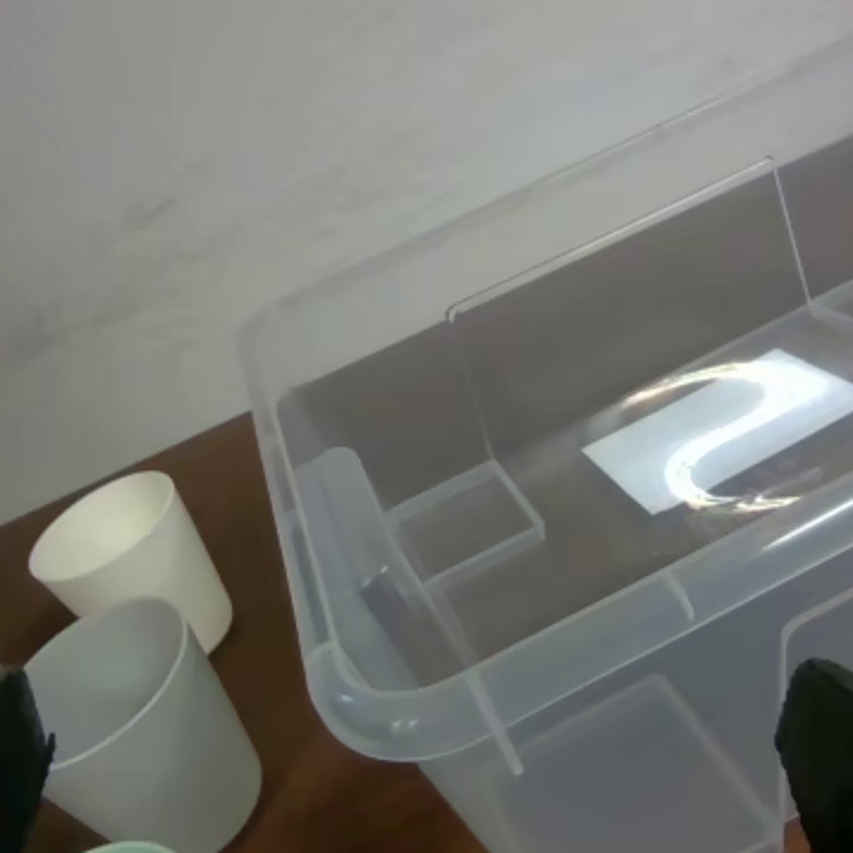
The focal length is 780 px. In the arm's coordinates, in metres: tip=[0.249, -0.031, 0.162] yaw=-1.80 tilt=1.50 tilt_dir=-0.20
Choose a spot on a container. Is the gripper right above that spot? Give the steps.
Container: at (729, 419)
Where the gripper would land: below the picture
Gap right in the picture ≈ 0.105 m
Gap up in the picture ≈ 0.275 m
Picture right, in the arm's axes = (cos(yaw), sin(yaw)) = (cos(-1.80), sin(-1.80)) = (-0.227, -0.974)
Picture up, in the arm's axes = (-sin(yaw), cos(yaw)) = (0.974, -0.227)
Move = gap right × picture right + gap up × picture up = 0.105 × (-0.227, -0.974) + 0.275 × (0.974, -0.227) = (0.244, -0.165) m
Target = tip + move = (0.249, -0.031) + (0.244, -0.165) = (0.493, -0.196) m
Length of the move = √(0.244² + (-0.165)²) = 0.295 m
Lined up (within 0.02 m)? 0.295 ≥ 0.02, so no
